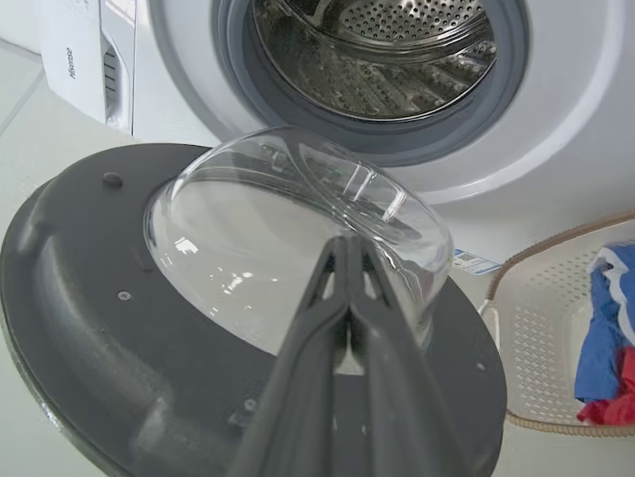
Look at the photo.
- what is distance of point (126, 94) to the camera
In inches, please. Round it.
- The depth is 21 inches.
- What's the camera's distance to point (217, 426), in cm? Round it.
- Maybe 21 centimetres.
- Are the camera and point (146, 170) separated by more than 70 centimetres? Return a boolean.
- False
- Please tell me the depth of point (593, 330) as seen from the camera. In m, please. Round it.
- It's about 0.50 metres away.
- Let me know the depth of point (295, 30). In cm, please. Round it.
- About 77 centimetres.
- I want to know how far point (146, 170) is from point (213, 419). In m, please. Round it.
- Around 0.23 metres.
